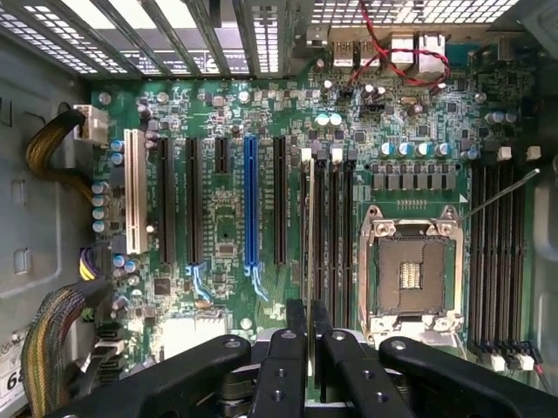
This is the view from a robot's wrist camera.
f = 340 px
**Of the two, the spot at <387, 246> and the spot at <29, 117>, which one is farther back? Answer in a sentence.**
The spot at <387, 246> is the farther one.

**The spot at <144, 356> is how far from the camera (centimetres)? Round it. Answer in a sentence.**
I'd estimate 25 cm.

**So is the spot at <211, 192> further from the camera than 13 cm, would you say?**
Yes

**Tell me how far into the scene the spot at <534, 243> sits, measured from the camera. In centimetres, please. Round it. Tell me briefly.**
25 cm, roughly.

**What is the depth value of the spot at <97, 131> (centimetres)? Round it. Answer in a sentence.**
It's about 23 cm away.

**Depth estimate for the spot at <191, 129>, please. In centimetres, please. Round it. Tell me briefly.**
24 cm.

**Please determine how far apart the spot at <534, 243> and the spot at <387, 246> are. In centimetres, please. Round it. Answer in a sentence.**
They're about 11 cm apart.

